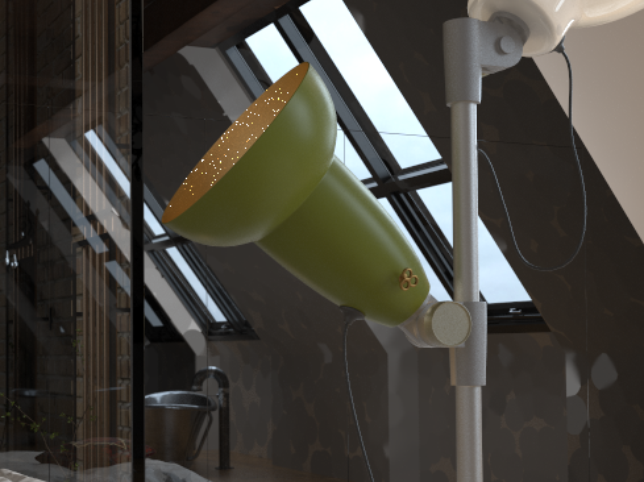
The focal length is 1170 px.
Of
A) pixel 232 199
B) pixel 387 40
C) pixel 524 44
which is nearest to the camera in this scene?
pixel 232 199

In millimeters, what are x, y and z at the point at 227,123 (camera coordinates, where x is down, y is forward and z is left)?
(-495, 4928, 400)

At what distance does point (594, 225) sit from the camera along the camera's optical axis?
5818 mm

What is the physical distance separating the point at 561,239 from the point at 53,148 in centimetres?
495

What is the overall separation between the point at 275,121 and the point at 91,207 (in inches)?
6.2

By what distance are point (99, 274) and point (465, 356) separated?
362 millimetres

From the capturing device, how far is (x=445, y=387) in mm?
5332

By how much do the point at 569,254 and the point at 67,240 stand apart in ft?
16.5

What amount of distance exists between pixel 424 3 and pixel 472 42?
14.7ft

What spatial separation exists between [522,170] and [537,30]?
15.1 ft

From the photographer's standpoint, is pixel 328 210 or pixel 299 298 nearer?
pixel 328 210

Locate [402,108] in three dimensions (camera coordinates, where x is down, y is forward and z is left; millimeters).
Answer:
(-593, 5350, -357)

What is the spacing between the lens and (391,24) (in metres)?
5.36

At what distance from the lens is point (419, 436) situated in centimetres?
524

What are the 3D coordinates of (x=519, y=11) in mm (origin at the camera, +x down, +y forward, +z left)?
(-206, 1086, -177)

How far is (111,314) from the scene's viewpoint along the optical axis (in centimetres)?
81

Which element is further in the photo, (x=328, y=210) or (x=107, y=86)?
(x=328, y=210)

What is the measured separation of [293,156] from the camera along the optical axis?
3.01ft

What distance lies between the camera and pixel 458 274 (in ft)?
3.47

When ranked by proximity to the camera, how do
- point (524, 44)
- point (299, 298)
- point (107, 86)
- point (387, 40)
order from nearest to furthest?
1. point (107, 86)
2. point (524, 44)
3. point (299, 298)
4. point (387, 40)

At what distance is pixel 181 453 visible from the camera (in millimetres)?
4695

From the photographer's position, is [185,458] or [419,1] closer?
[185,458]

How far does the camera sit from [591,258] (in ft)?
19.0
